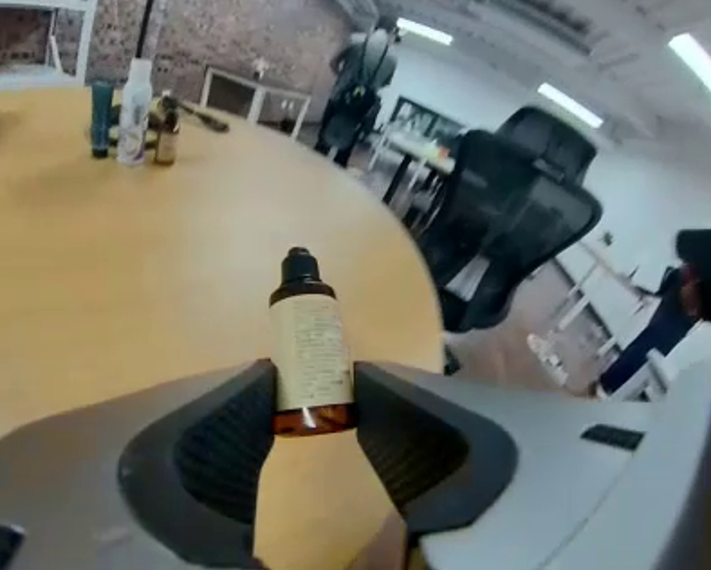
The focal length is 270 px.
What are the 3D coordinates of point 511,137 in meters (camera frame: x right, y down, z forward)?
(0.514, -0.434, 0.742)

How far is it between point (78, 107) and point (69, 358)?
0.588m

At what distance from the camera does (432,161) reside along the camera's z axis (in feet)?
6.439

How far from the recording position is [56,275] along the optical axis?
142 millimetres

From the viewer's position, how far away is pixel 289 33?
2.711 m

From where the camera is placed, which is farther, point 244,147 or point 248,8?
point 248,8

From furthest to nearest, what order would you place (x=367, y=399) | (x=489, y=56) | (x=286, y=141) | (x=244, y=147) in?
(x=489, y=56), (x=286, y=141), (x=244, y=147), (x=367, y=399)

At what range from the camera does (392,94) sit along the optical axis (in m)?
4.488

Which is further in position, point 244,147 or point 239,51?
point 239,51

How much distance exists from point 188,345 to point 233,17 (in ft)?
11.393

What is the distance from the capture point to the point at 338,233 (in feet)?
1.339

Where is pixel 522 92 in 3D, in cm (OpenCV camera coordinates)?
(307.3, -310.6, 372.0)

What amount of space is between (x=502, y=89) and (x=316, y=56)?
3.371m

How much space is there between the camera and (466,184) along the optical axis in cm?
86.5

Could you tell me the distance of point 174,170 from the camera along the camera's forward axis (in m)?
0.322

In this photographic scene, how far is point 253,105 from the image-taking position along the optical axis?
215.4 centimetres

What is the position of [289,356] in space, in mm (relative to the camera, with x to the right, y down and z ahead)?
(-25, 28, 106)

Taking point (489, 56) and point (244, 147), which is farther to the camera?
point (489, 56)

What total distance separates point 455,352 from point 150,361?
179.3 centimetres

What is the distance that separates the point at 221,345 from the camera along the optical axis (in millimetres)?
195

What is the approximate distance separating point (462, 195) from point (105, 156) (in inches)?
38.51

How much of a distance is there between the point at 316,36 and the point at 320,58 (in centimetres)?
50.7

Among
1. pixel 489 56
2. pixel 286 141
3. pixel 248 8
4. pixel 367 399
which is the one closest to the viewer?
pixel 367 399
